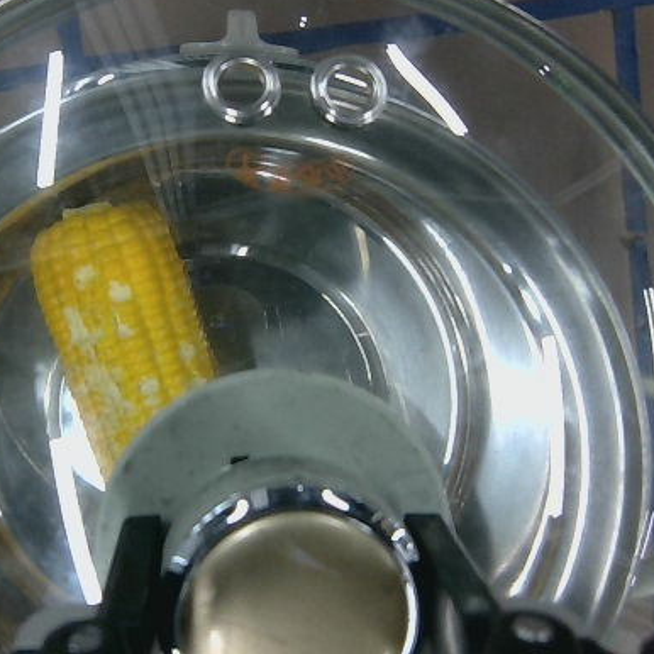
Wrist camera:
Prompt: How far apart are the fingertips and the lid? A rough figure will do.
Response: About 109 mm.

